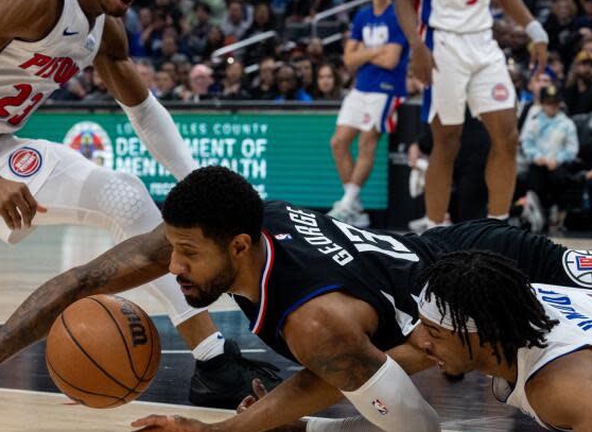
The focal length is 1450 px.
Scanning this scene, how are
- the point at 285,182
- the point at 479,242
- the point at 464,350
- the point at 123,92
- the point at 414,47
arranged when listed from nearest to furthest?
the point at 464,350 → the point at 479,242 → the point at 123,92 → the point at 414,47 → the point at 285,182

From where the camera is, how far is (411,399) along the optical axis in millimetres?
3944

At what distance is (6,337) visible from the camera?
4.20 metres

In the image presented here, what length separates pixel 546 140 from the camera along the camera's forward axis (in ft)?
44.5

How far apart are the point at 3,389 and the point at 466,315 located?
7.15 feet

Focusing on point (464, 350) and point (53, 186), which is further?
point (53, 186)

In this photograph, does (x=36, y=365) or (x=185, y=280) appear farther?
(x=36, y=365)

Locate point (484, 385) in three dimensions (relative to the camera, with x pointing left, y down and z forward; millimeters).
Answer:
(-706, 636, 5435)

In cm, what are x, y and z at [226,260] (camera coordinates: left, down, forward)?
(18, 12, 383)

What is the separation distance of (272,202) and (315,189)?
1008cm

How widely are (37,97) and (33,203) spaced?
0.92m

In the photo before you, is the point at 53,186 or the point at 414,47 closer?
the point at 53,186

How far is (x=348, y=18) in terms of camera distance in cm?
1896

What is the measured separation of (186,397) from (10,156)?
3.49ft

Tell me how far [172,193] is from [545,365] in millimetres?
1058

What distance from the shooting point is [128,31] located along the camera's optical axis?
20.6 metres

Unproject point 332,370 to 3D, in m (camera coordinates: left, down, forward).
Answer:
(-0.10, 0.41, 3.81)

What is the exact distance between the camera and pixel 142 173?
602 inches

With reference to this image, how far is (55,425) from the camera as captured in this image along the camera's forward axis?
14.8 ft

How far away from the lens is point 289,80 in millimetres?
15065

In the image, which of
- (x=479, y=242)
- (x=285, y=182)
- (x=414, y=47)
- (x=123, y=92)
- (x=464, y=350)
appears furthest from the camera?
(x=285, y=182)

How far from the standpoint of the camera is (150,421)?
3.91 m

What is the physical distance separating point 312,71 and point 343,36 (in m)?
2.77
